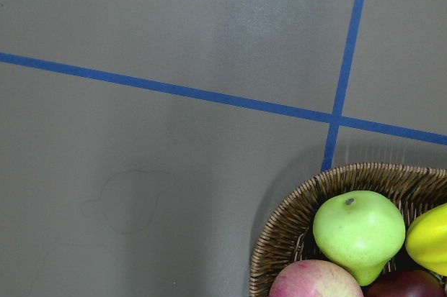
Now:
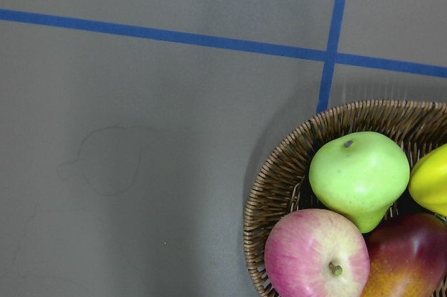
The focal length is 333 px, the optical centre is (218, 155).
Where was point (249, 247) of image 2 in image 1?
[255, 293]
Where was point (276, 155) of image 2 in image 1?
[283, 207]
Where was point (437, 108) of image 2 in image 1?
[431, 173]
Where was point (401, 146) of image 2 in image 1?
[398, 205]
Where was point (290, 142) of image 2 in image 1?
[296, 196]
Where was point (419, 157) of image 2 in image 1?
[416, 216]
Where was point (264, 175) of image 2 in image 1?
[272, 225]
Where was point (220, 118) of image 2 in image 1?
[233, 168]
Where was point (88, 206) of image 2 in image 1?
[105, 242]
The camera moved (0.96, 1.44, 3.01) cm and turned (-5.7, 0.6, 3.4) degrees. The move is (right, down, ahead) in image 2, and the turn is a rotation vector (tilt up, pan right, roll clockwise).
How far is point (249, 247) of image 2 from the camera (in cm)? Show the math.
In image 1: (255, 293)
Lens distortion: small
Without the rotation = (255, 293) rotated by (5.7, -0.6, -3.4) degrees = (257, 253)
Parallax in x = 257 - 249 = 8 px, too small to triangulate
Estimated depth ~ 29.4 cm
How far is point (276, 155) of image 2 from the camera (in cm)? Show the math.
In image 1: (283, 207)
Lens distortion: small
Without the rotation = (283, 207) rotated by (5.7, -0.6, -3.4) degrees = (281, 170)
Parallax in y = 170 - 155 = 15 px
Pixels from centre = 170 - 155 = 15 px
Depth = (focal length * move down - pixels from centre * move ahead) / parallax = (333 * 1.44 - 15 * 3.01) / 15 = (479.52 - 45.15) / 15 = 434.37 / 15 = 29.0 cm
